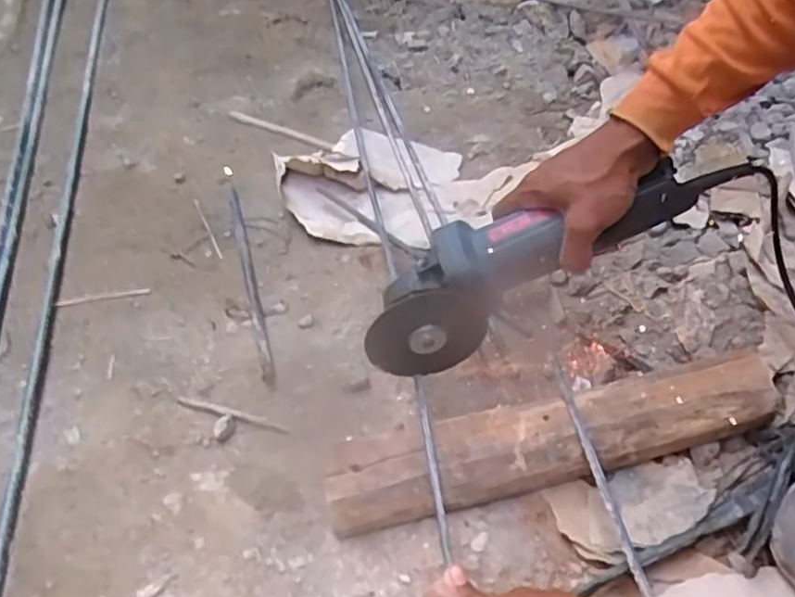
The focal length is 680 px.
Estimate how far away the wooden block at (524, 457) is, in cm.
54.3
